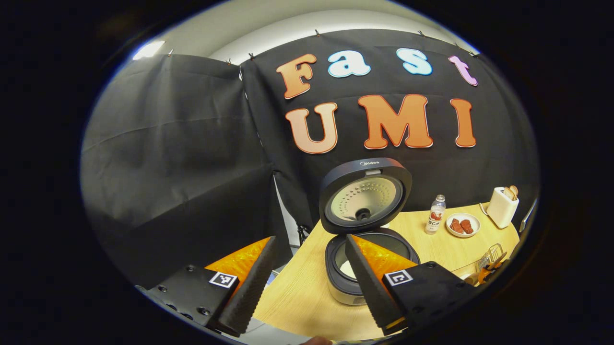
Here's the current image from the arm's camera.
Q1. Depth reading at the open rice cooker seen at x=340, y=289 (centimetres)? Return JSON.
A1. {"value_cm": 23.3}

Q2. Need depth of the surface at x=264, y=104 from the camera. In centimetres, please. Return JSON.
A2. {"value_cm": 95.7}

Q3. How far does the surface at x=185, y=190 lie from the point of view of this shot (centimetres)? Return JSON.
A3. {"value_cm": 50.9}

